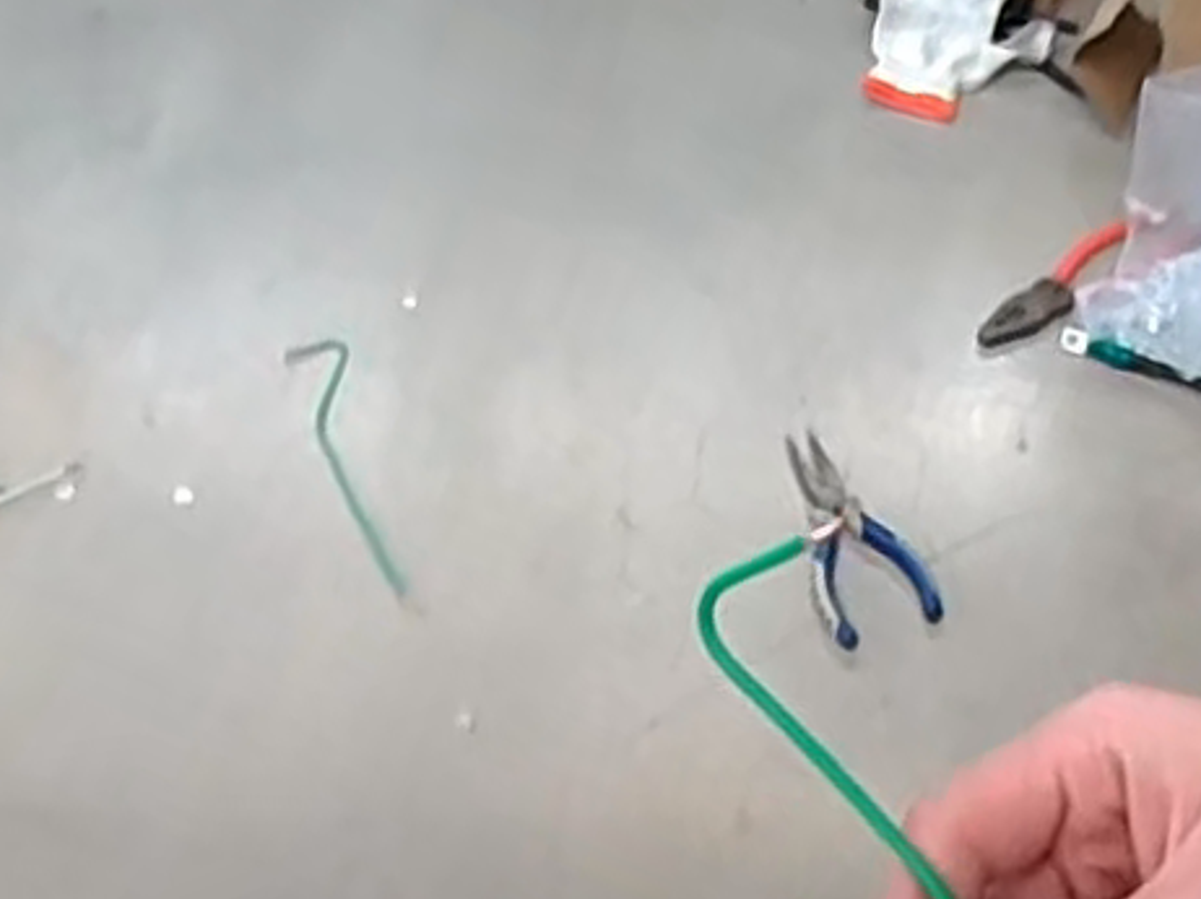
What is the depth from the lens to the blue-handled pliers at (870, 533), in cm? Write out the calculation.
Opposite edges: (789, 434), (858, 647)
Physical span parallel to the image plane: about 13.6 cm
Apparent span = sqrt((858 - 789)^2 + (647 - 434)^2) = 224 px
Focal length: about 1630 px
Distance = focal length * physical span / apparent span = 1630 * 13.6 / 224 = 99.0 cm
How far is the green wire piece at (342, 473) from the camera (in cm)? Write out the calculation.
Opposite edges: (312, 342), (412, 603)
Physical span parallel to the image plane: about 17.8 cm
Apparent span = sqrt((412 - 312)^2 + (603 - 342)^2) = 280 px
Distance = focal length * physical span / apparent span = 1630 * 17.8 / 280 = 103.6 cm
